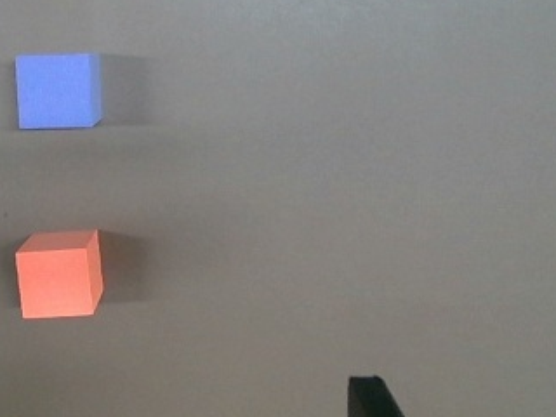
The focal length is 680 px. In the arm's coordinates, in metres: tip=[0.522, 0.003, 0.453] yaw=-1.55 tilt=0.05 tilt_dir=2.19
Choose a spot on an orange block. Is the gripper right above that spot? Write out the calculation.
Orange block: at (58, 263)
Going straight down, the gripper lands at: (198, 139)
Offset right in the image ~ -0.121 m
Offset up in the image ~ -0.099 m
Image right, in the arm's axes = (cos(yaw), sin(yaw)) = (cos(-1.55), sin(-1.55)) = (0.021, -1.000)
Image up, in the arm's axes = (-sin(yaw), cos(yaw)) = (1.000, 0.021)
Move = offset right * image right + offset up * image up = -0.121 * (0.021, -1.000) + (-0.099) * (1.000, 0.021) = (-0.102, 0.119) m
New position = tip + move = (0.522, 0.003) + (-0.102, 0.119) = (0.420, 0.122) m
Distance to move = sqrt((-0.102)**2 + 0.119**2) = 0.157 m
Lined up (within 0.02 m)? 0.157 >= 0.02, so no
